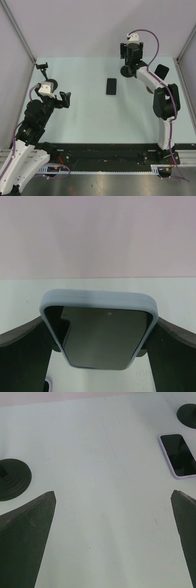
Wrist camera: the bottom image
How far ahead of your fingertips is the empty stand @ (5, 484), counting only the way the gripper faces? Roughly is fine. Spell it out.
Answer: Seventeen centimetres.
Should you shift left or right to be lined up with the empty stand @ (5, 484)?
Answer: Left.
